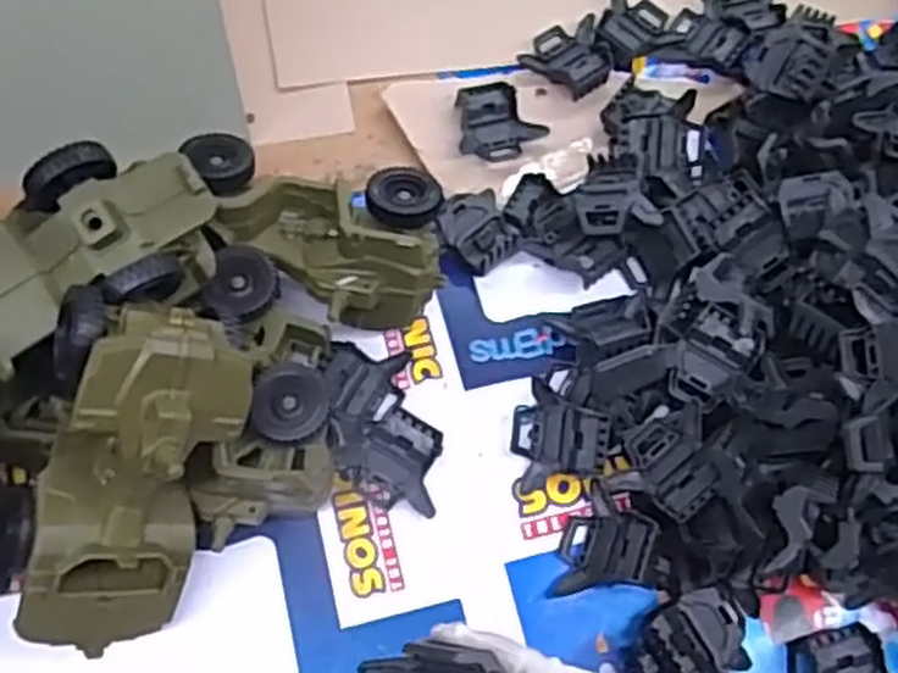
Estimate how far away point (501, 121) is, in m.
0.635
